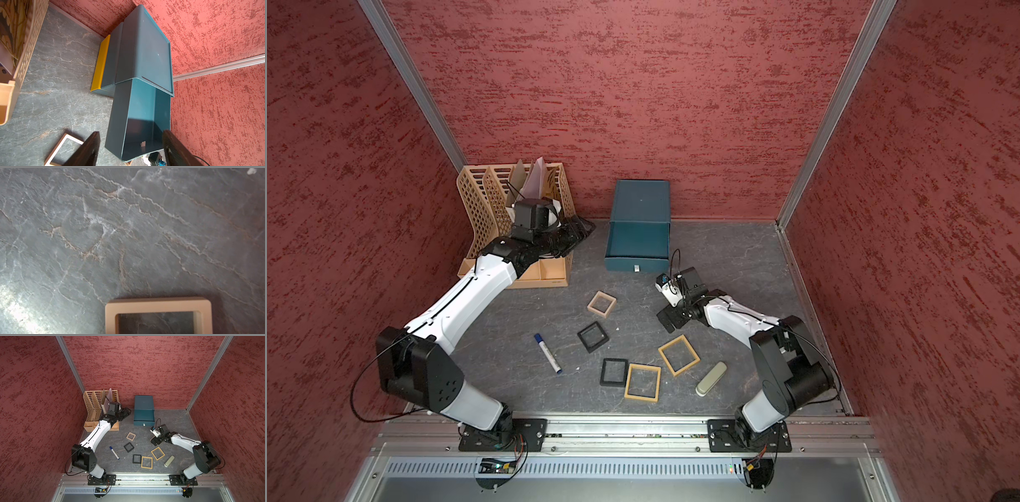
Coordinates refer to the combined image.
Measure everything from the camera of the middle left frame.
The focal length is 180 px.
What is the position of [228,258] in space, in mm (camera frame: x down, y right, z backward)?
(6, 74, -136)

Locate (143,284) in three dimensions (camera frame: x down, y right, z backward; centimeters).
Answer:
(2.4, 0.9, -13.6)

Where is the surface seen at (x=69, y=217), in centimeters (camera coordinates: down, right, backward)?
(-2.3, -4.8, -14.5)

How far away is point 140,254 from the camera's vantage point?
0.457ft

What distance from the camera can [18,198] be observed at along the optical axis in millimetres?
149

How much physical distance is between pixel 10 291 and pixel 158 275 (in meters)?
0.113

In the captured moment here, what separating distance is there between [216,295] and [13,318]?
0.505ft

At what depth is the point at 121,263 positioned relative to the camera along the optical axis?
0.139m

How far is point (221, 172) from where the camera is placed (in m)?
0.145

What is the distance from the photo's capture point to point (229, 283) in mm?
134

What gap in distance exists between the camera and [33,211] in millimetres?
147

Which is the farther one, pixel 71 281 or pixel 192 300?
pixel 71 281

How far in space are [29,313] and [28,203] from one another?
0.078 m

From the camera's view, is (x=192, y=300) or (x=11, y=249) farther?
(x=11, y=249)

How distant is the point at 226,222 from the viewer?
14.0cm

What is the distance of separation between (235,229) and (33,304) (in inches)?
6.46

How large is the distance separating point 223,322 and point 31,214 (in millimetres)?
166

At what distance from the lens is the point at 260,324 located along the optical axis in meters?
0.129

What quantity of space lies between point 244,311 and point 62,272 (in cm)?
14.1

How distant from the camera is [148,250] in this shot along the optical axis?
0.139 m

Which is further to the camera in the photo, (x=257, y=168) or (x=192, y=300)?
(x=257, y=168)
